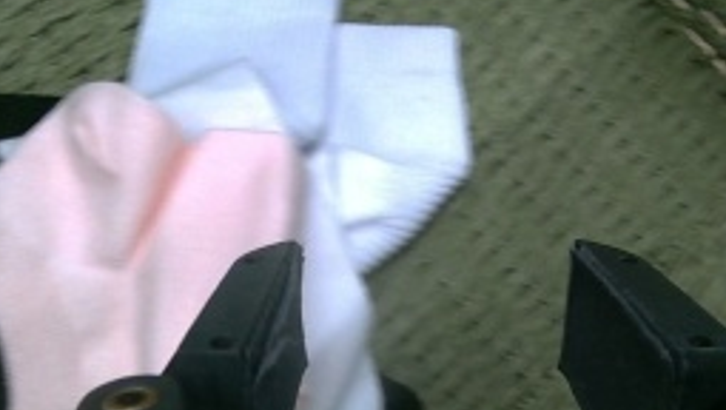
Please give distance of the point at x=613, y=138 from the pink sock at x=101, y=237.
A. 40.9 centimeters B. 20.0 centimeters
B
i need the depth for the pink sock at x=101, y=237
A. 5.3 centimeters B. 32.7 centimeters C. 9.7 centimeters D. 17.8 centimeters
D
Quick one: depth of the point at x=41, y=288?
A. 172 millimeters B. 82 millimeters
A
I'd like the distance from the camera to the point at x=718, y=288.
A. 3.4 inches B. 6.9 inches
B
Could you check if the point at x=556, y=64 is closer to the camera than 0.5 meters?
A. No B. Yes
B
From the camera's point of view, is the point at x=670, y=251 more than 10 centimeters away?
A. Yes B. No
A
